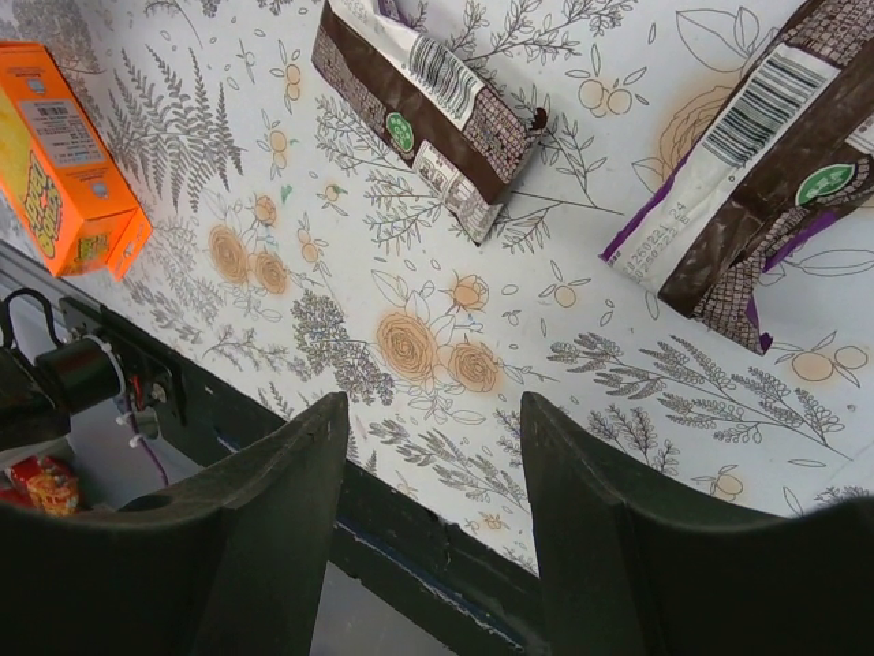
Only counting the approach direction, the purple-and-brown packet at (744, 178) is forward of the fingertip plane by 5 centimetres.
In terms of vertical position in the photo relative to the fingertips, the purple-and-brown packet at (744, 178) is further up.
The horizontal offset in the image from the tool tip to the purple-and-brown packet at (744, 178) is 9 centimetres to the right.
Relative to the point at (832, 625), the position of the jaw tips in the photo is higher.
